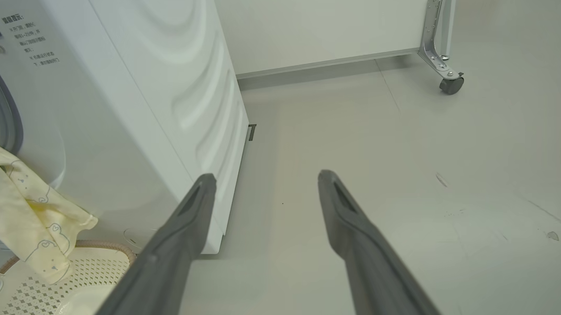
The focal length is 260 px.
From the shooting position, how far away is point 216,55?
0.554 metres

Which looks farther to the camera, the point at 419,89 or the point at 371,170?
the point at 419,89

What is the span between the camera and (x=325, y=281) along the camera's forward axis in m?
0.455

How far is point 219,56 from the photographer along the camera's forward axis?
575mm

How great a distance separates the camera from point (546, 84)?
2.348 feet

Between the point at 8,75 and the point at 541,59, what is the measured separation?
1.277 meters

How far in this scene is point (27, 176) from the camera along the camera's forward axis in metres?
0.338

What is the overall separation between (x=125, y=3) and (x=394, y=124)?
0.665 metres

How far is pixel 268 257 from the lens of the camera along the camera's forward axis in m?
0.502

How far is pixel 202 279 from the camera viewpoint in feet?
1.605

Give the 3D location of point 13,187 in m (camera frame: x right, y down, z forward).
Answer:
(-0.375, 0.043, 0.332)

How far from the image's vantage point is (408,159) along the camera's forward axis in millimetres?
619

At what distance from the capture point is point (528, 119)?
640 mm

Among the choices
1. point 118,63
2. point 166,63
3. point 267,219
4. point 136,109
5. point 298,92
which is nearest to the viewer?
point 118,63

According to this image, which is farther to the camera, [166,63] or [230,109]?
[230,109]

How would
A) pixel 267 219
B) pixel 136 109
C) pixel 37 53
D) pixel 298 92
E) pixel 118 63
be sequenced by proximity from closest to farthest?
1. pixel 37 53
2. pixel 118 63
3. pixel 136 109
4. pixel 267 219
5. pixel 298 92

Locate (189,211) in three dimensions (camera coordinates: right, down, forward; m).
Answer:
(-0.030, 0.017, 0.083)

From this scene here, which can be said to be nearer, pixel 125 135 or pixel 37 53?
pixel 37 53

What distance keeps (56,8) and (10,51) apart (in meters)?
0.090

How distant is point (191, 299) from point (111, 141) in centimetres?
33.1

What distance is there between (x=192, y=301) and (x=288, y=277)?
0.586 feet

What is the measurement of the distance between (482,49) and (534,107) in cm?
35.1

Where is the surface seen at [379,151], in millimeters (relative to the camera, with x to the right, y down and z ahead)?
(248, -16, 653)
